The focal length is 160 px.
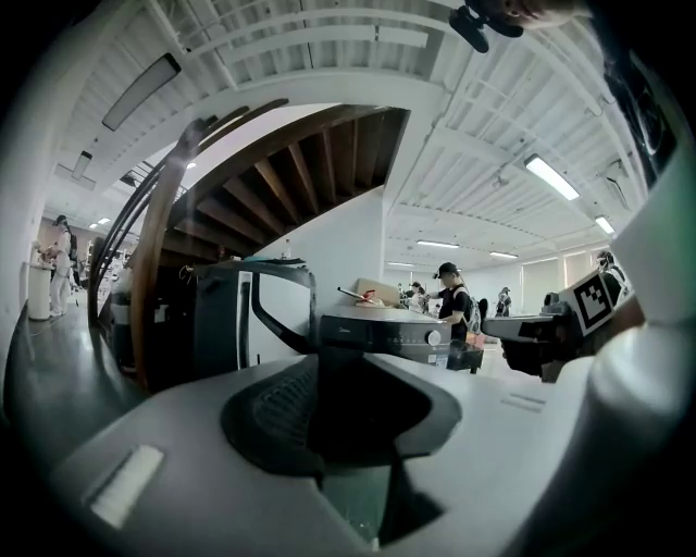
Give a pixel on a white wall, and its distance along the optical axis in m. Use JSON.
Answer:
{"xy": [337, 242], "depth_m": 2.162}

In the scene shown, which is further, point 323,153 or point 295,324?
point 323,153

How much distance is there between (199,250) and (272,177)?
1.051 metres

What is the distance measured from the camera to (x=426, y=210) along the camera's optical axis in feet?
9.673

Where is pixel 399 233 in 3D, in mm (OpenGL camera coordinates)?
(1518, 1150, -4223)

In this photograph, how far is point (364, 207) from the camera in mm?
2205

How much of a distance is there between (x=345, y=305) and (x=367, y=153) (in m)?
1.820

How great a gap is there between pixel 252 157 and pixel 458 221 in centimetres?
385.4

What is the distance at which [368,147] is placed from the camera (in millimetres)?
1410

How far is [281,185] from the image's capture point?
4.569ft

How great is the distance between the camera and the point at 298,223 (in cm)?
210.1

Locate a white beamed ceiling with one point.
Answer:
(325, 42)

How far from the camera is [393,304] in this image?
6.435 ft

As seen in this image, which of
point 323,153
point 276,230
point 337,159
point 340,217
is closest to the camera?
point 323,153

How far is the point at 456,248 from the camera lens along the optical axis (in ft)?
14.435

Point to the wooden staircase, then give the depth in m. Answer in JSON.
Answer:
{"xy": [293, 163], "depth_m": 1.153}

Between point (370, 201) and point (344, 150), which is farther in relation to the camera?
point (370, 201)

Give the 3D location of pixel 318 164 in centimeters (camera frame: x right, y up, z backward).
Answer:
(-23.8, 104.9, -136.8)

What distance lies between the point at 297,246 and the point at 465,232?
404.5cm

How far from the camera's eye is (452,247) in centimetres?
434.5
